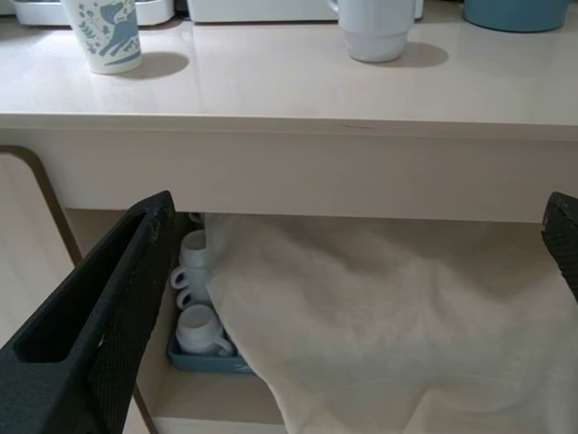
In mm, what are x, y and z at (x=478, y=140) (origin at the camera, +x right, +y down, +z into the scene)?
(156, -63, 403)

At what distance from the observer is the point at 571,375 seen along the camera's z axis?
653 millimetres

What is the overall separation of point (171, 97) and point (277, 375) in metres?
0.43

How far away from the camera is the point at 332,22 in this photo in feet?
2.00

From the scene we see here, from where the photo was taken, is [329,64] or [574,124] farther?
[329,64]

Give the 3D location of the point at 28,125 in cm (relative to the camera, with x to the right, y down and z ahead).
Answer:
(-22.5, -7.9, 44.8)

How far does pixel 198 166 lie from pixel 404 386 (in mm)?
476

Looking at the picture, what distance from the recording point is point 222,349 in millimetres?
795

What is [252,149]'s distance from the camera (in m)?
0.44

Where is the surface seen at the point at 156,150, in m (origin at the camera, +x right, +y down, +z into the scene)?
(-0.116, -0.059, 0.451)

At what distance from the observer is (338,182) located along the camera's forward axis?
17.67 inches

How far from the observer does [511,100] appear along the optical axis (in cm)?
42.4

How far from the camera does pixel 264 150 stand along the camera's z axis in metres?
0.44

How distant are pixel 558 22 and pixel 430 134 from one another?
0.29 metres

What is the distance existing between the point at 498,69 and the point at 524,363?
41.2 centimetres

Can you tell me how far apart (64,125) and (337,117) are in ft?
0.77

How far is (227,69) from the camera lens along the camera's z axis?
504 millimetres

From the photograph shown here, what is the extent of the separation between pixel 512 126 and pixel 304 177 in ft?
0.59

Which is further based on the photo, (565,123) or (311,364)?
(311,364)

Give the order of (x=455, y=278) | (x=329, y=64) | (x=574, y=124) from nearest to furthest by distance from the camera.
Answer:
1. (x=574, y=124)
2. (x=329, y=64)
3. (x=455, y=278)

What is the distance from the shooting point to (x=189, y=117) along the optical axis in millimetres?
425

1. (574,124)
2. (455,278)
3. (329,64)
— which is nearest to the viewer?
(574,124)

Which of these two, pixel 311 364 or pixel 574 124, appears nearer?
pixel 574 124
